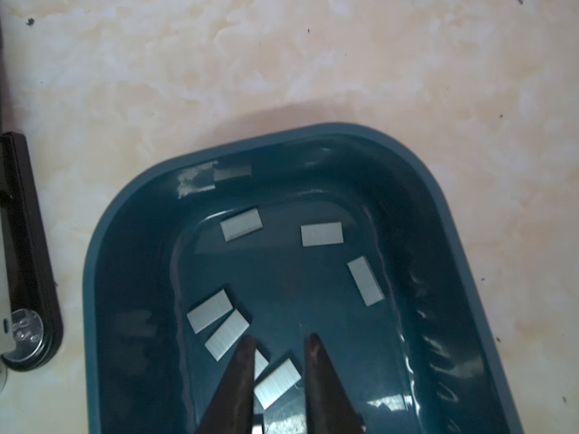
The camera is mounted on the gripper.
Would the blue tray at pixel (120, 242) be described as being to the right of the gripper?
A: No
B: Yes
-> A
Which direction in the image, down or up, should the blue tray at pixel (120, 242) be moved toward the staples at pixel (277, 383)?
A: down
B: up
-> A
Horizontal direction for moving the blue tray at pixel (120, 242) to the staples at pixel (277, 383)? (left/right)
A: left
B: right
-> B
